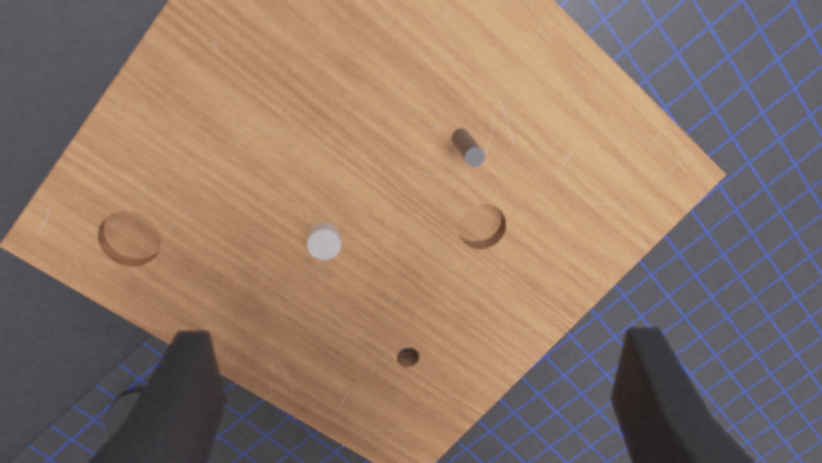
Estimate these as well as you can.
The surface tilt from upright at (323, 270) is 90°.
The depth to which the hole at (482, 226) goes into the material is 8 mm.
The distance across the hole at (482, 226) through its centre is 18 mm.
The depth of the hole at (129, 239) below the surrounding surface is 7 mm.
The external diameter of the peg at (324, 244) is 11 mm.
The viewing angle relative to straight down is 24°.
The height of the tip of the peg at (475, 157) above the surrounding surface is 25 mm.
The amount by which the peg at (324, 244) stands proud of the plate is 7 mm.
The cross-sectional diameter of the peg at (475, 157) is 6 mm.
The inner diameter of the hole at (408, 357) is 9 mm.
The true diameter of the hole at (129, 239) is 21 mm.
